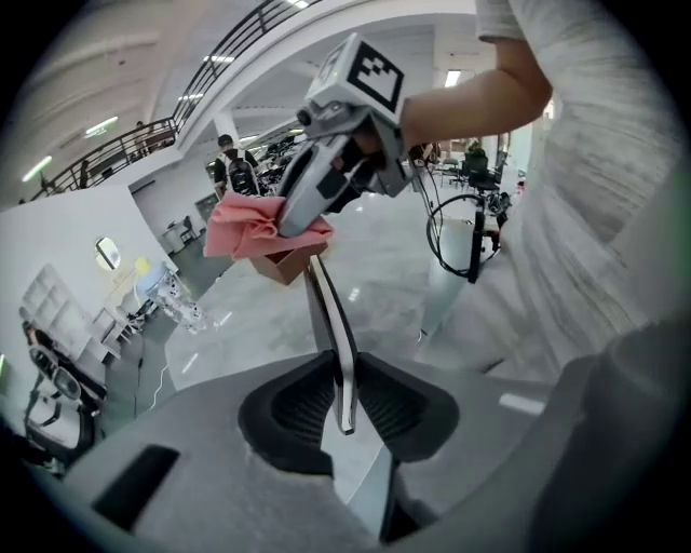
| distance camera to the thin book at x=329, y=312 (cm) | 12 |
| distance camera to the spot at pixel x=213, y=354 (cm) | 29 |
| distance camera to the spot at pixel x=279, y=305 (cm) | 38 |
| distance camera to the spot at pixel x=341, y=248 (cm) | 51 |
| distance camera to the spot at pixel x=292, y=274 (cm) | 43 |
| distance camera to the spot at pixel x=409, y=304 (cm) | 32 |
